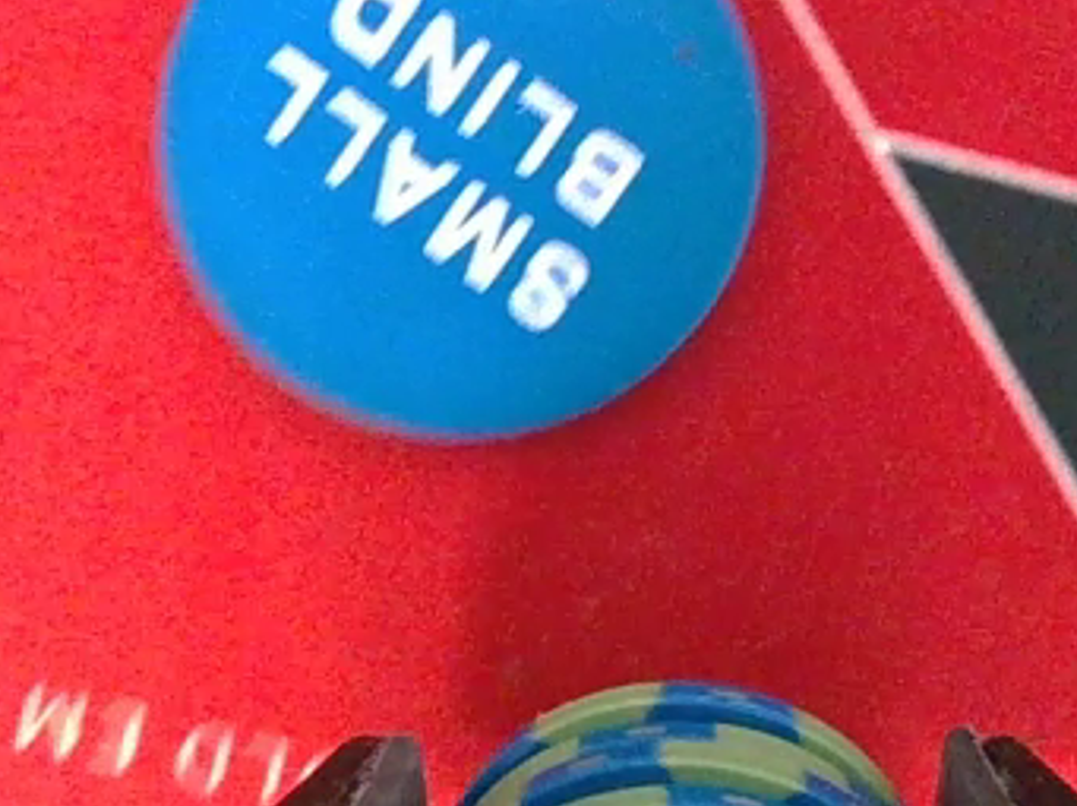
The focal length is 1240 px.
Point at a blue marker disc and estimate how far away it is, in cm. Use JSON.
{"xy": [465, 128], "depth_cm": 10.0}
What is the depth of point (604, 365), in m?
0.10
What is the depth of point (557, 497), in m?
0.11
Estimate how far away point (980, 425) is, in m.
0.11
